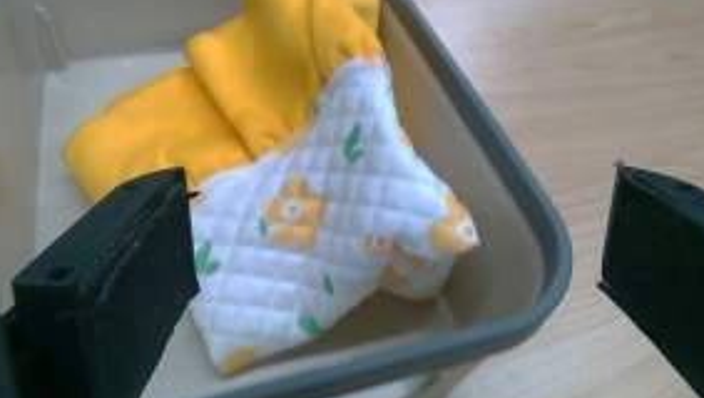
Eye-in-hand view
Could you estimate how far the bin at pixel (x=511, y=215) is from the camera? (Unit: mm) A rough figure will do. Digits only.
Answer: 199
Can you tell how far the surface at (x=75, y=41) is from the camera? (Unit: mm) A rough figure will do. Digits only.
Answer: 309
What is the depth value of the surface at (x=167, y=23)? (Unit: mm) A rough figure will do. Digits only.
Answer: 323
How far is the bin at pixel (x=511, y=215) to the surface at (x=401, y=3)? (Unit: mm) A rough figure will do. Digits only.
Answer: 121
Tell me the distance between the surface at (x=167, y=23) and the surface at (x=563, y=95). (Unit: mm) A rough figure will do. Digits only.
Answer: 267
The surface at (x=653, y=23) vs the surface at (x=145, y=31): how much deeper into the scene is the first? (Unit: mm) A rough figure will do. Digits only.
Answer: 138
